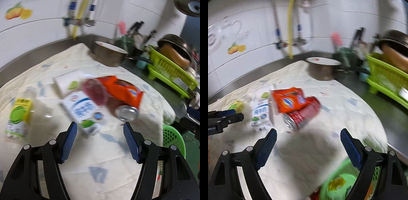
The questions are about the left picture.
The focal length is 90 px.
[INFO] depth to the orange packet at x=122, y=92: 21 centimeters.
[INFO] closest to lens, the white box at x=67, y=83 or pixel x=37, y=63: The white box at x=67, y=83.
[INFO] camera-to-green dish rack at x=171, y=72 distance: 43 centimeters.
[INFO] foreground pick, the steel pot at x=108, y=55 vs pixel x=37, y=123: Pixel x=37, y=123.
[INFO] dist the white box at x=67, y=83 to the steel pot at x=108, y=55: 29 centimeters.
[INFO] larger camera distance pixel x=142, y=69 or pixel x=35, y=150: Pixel x=142, y=69.
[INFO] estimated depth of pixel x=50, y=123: 21 centimeters.
